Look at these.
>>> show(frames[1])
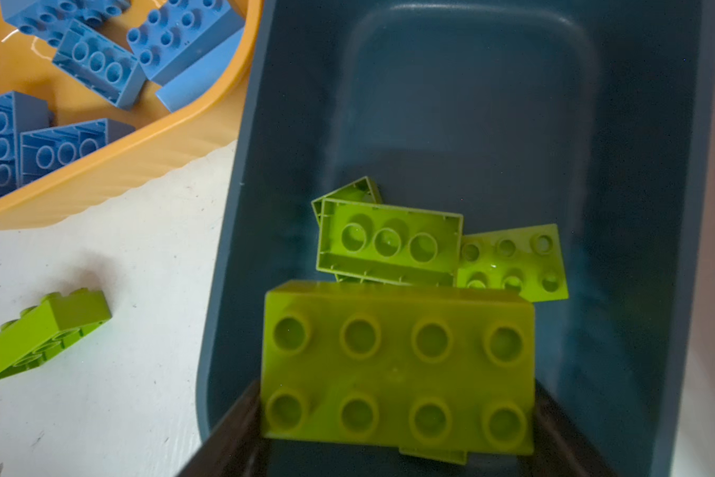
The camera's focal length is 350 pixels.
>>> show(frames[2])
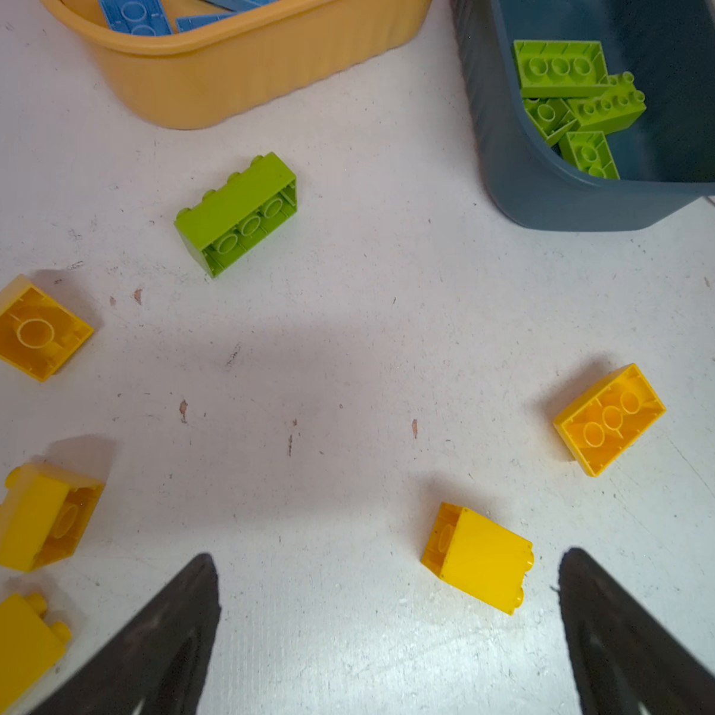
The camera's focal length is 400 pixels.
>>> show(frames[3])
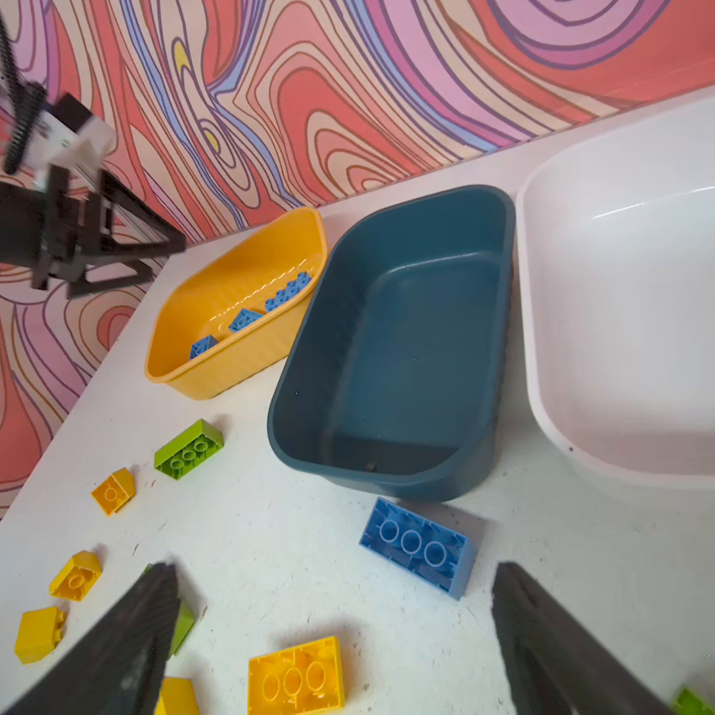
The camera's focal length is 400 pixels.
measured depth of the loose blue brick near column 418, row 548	0.242 meters
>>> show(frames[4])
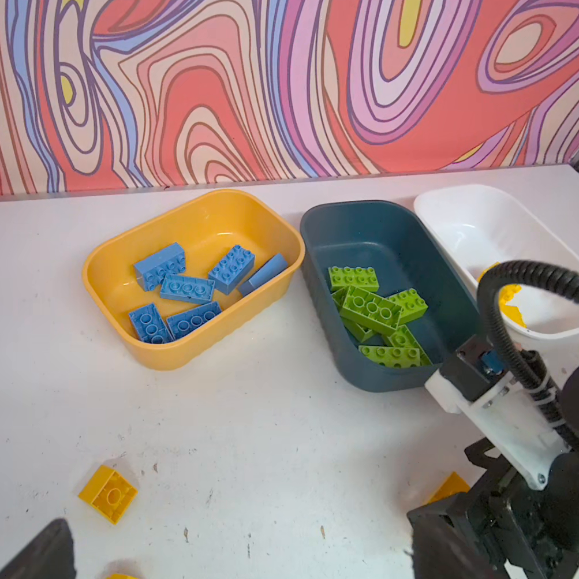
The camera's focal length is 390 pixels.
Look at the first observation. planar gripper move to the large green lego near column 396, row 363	Right by 0.003 meters; up by 0.020 meters
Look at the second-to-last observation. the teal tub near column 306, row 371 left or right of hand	Left
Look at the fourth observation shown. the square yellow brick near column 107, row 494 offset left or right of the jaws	Left by 0.111 meters
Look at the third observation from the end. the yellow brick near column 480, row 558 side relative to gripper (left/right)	Right
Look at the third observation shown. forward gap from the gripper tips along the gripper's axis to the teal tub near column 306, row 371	0.234 meters
